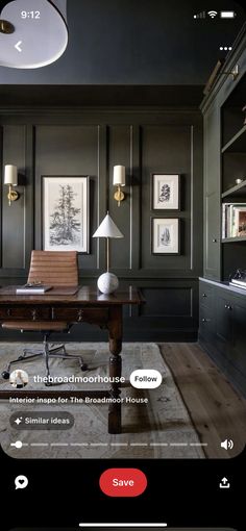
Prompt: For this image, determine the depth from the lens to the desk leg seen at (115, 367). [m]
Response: 1.940

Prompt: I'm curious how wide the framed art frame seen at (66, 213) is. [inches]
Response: 18.9

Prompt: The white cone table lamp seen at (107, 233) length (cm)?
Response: 50.9

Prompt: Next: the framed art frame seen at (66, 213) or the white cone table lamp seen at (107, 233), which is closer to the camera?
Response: white cone table lamp

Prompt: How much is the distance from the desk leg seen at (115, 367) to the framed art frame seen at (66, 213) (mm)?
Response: 2362

